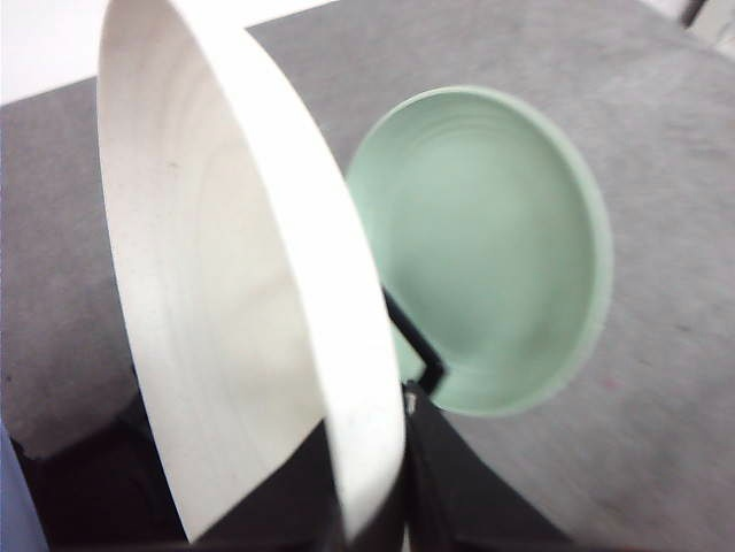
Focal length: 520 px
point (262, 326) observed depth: 18 centimeters
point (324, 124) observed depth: 52 centimeters
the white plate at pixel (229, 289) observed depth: 19 centimeters
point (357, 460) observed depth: 8 centimeters
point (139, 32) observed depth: 15 centimeters
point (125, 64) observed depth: 17 centimeters
